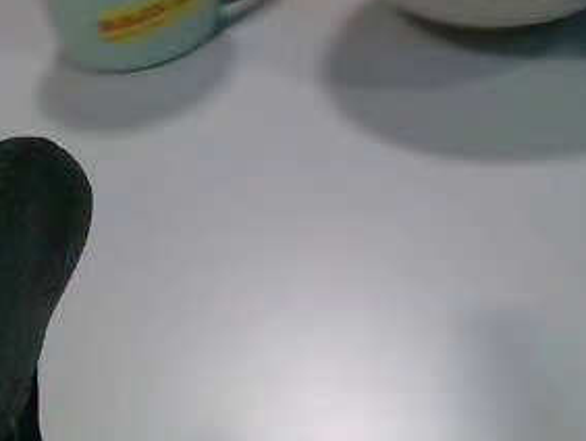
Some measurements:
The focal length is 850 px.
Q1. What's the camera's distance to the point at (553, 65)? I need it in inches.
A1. Somewhere near 12.6 in.

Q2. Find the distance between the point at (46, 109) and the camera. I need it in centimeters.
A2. Estimated at 34.6 cm.

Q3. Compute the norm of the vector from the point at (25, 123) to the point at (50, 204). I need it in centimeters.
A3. 26.8 cm

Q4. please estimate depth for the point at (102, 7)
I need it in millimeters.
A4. The camera is 334 mm from the point at (102, 7).

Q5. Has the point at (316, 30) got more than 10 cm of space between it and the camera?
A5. yes

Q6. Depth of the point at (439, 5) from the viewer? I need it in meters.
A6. Around 0.304 m.

